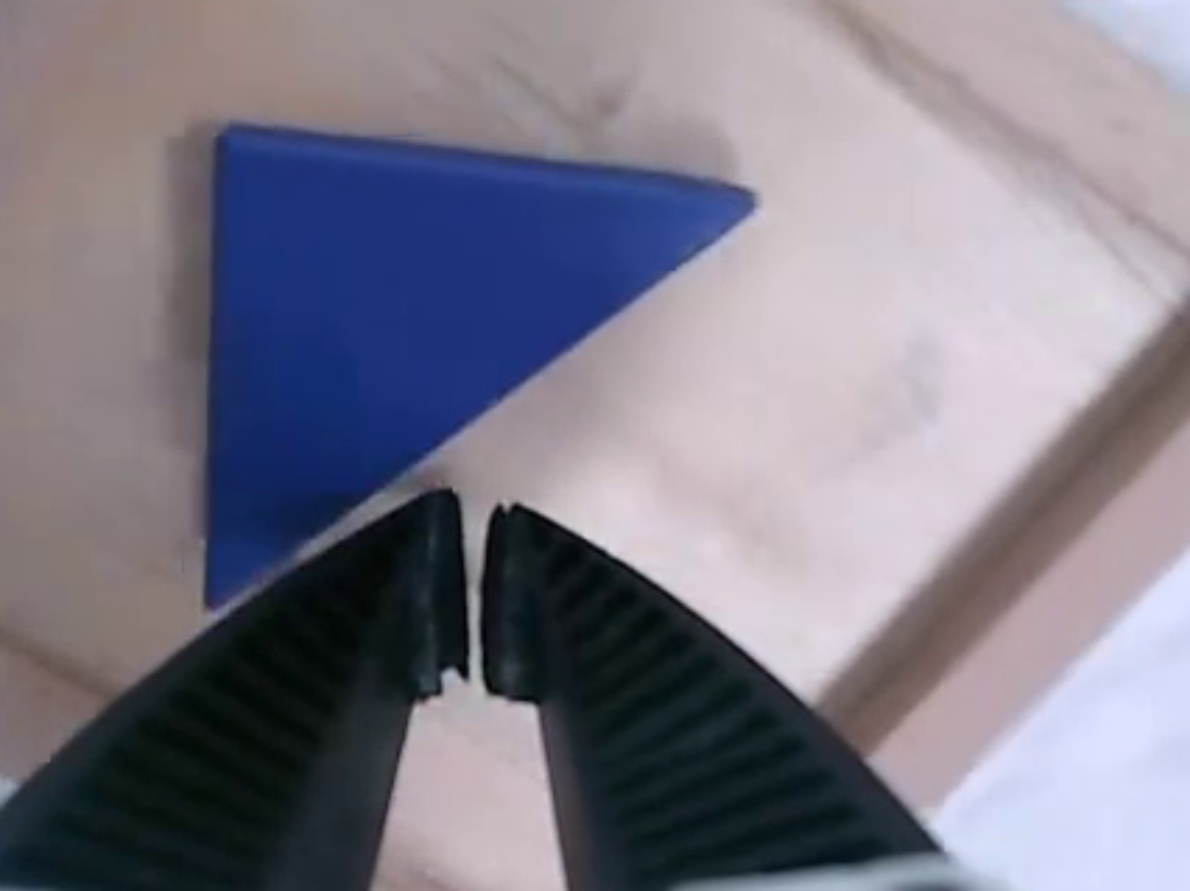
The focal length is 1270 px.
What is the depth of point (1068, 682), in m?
0.150
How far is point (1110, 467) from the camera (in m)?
0.133
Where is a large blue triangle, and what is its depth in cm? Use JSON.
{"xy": [400, 319], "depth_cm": 12.8}
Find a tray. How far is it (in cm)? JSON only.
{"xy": [1057, 166], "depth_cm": 12.9}
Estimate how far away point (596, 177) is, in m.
0.125
